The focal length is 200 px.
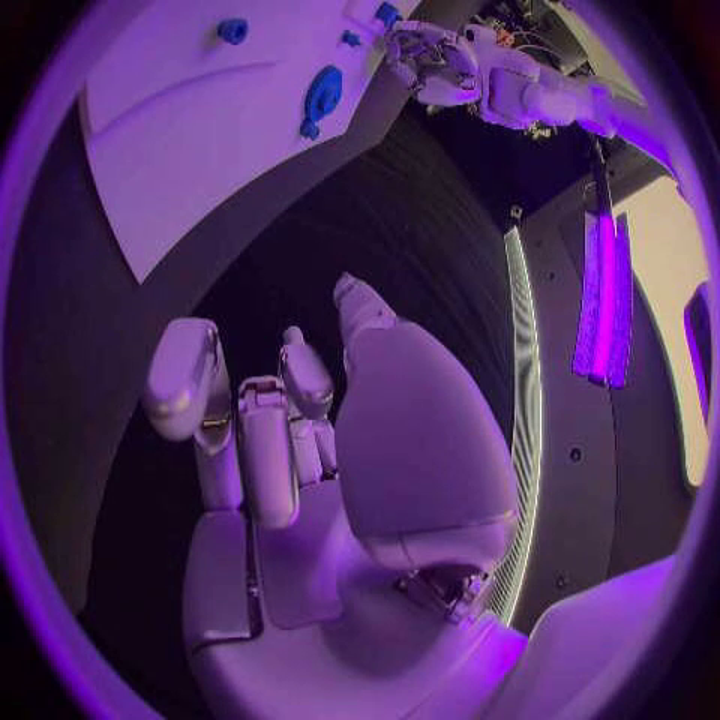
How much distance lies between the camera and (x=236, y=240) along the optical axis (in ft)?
0.816

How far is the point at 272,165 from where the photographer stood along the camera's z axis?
201 mm

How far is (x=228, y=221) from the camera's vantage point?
0.200 meters

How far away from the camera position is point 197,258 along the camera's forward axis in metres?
0.183

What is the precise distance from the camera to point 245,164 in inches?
6.16

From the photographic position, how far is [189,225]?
0.139 meters

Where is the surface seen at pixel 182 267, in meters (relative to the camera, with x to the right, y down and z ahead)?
(-0.186, -0.079, 0.164)

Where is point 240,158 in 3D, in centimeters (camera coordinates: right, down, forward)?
(-11.3, -16.0, 14.4)

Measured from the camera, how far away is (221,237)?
206 millimetres

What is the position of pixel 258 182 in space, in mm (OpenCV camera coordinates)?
(-122, -181, 204)

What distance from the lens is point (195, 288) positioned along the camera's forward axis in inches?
8.42

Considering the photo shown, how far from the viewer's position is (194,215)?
0.448ft
